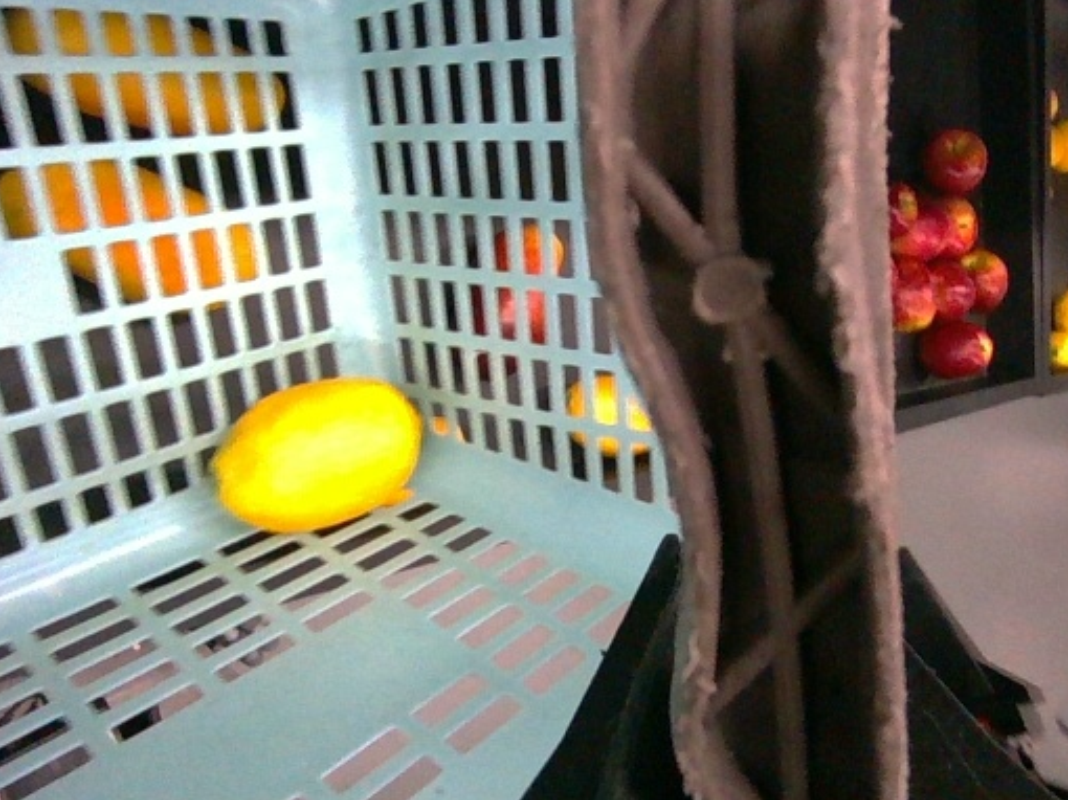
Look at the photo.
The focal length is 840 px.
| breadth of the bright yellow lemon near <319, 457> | 5.4 centimeters. |
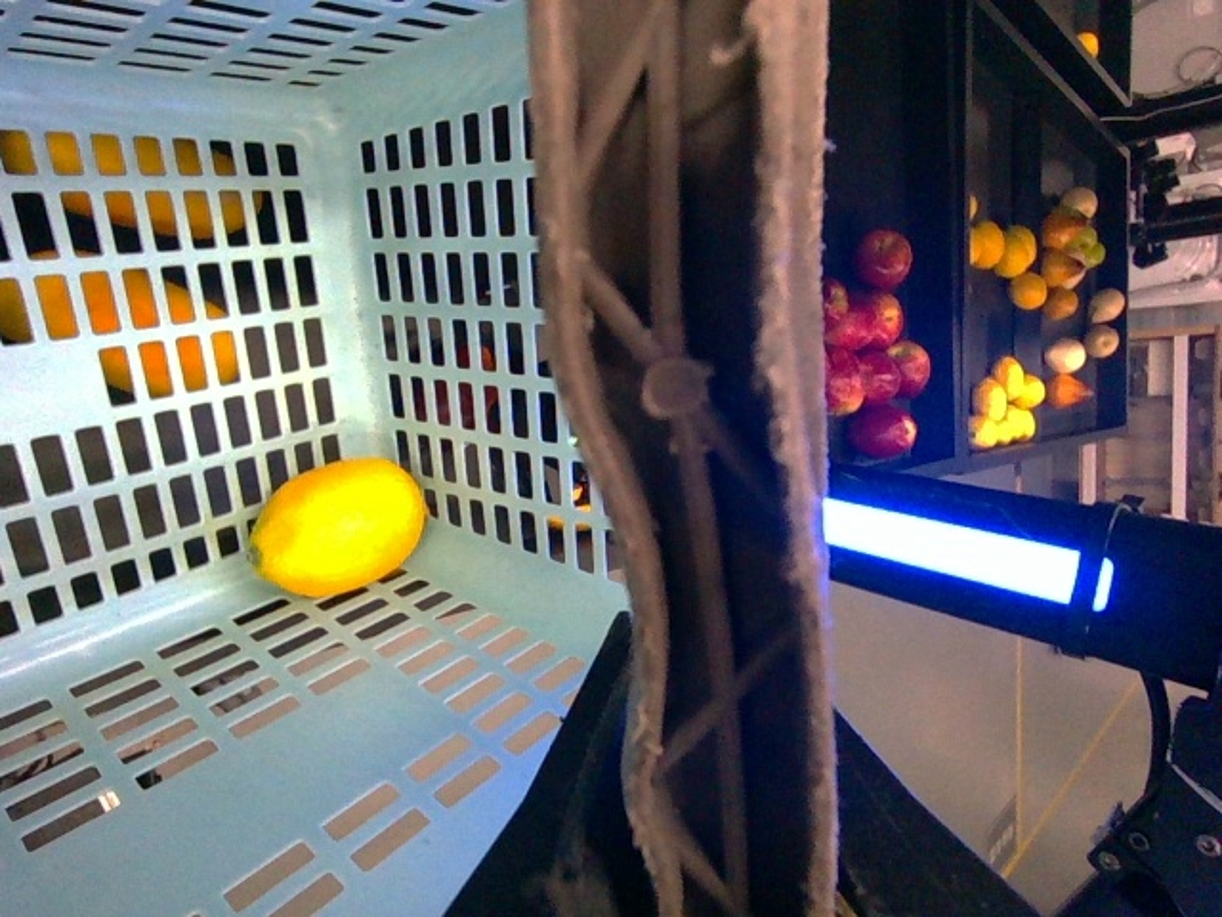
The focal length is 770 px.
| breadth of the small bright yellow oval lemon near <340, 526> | 7.6 centimeters. |
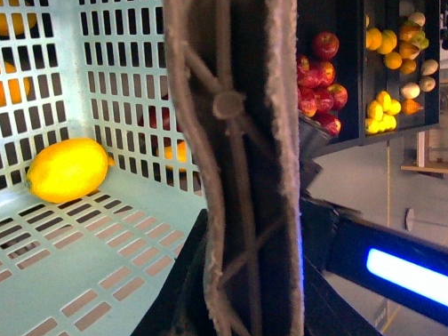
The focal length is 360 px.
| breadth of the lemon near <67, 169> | 7.5 centimeters. |
